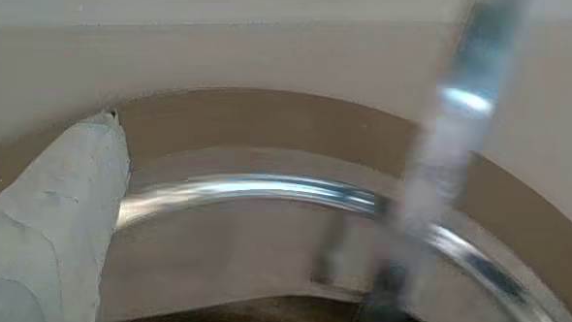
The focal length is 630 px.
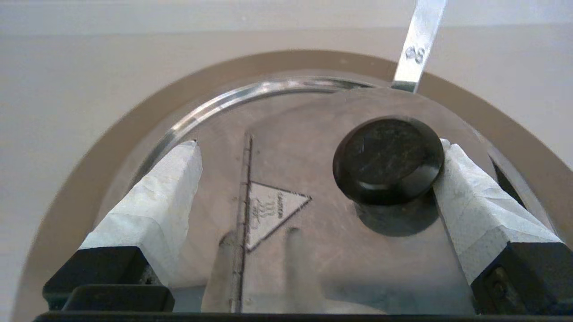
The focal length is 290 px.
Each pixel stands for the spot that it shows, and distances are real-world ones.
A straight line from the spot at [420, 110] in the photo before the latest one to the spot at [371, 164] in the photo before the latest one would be two inches long.
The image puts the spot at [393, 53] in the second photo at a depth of eleven inches.
